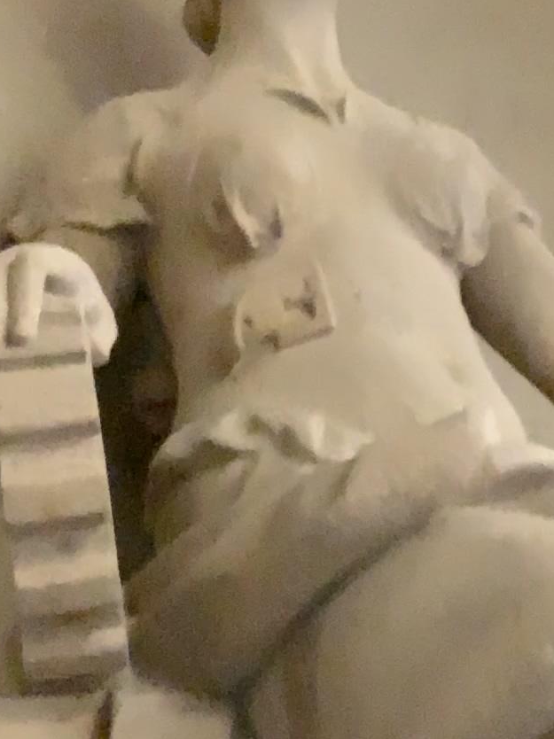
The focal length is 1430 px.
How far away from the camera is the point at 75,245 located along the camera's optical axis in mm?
2547

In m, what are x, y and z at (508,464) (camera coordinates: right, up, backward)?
(0.29, -0.12, -1.77)

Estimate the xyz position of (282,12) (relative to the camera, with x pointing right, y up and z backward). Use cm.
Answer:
(1, 67, -274)

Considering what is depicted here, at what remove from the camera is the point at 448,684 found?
1450 mm

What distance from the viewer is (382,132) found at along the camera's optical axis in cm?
259

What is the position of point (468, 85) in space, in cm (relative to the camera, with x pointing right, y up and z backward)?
(51, 75, -383)

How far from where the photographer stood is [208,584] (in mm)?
1747

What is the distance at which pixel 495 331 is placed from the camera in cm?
267

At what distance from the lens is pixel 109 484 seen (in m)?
2.54

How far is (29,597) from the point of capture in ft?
5.38

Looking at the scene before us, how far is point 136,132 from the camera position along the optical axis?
2595 millimetres

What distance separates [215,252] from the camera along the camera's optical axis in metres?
2.42
